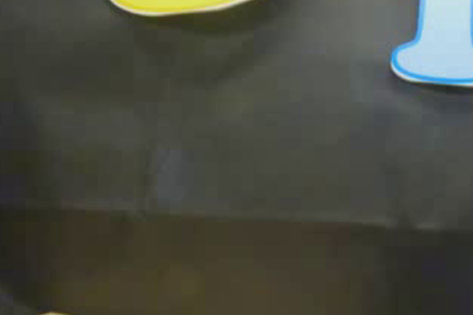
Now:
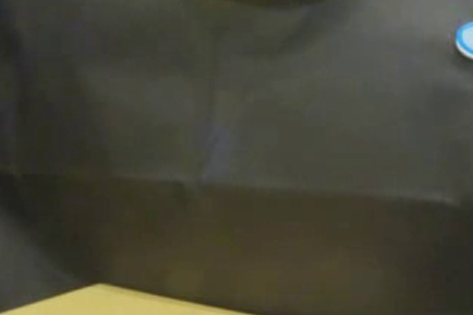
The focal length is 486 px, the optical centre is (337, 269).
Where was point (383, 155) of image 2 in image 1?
[320, 179]
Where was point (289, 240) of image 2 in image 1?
[230, 265]
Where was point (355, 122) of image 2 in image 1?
[292, 147]
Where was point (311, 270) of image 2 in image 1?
[253, 294]
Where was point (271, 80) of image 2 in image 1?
[210, 107]
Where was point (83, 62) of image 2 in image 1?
[30, 90]
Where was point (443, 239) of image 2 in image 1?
[382, 260]
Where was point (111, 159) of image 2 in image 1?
[58, 188]
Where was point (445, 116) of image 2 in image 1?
[380, 138]
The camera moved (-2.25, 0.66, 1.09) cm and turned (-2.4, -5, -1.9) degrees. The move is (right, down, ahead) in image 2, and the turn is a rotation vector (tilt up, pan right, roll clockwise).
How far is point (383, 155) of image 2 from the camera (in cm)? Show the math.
Match in image 1: (320, 179)
Lens distortion: too large to triangulate
Depth by eye ≈ 61.0 cm
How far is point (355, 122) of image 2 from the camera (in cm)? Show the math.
Match in image 1: (292, 147)
Lens distortion: too large to triangulate
Depth by eye ≈ 60.9 cm
